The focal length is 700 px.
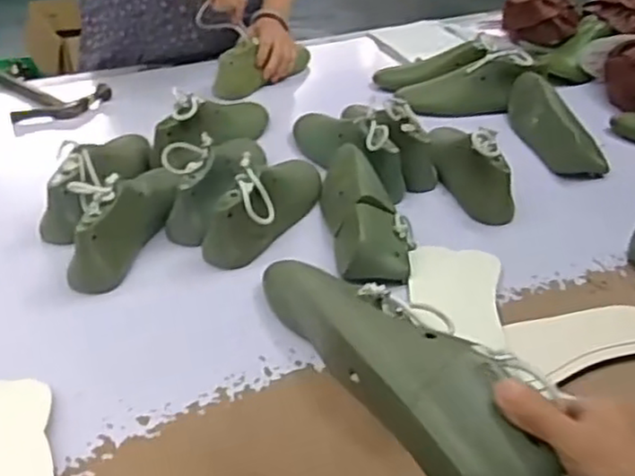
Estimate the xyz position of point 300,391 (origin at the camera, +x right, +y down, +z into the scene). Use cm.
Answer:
(-1.6, 14.1, 64.2)

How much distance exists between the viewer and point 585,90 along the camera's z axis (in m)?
1.366

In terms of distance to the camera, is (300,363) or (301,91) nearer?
(300,363)

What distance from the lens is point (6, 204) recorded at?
904 millimetres

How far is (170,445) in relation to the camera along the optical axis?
584 millimetres

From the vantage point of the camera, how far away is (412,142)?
3.324ft

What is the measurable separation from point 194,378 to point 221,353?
0.144 ft

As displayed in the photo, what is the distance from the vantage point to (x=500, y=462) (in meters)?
0.394

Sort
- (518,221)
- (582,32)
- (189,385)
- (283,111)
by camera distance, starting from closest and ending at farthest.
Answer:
1. (189,385)
2. (518,221)
3. (283,111)
4. (582,32)

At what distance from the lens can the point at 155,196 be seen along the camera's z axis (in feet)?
2.776

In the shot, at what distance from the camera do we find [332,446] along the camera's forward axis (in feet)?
1.907

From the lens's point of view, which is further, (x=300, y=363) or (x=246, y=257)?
(x=246, y=257)

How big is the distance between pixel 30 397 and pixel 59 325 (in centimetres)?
12.7

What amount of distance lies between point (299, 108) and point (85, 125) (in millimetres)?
387

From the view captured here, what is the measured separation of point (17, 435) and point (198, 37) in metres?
0.960

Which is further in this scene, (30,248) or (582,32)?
(582,32)

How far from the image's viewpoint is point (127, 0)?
128.8 centimetres

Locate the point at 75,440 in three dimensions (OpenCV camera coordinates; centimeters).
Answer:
(-20.4, 17.1, 58.3)

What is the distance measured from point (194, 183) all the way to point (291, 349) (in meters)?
0.259

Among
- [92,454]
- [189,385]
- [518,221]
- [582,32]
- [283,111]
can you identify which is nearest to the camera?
[92,454]

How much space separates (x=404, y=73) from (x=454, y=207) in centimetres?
41.5

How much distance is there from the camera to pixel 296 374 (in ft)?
2.170

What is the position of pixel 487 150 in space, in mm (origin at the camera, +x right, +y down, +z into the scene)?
(223, -115, 928)
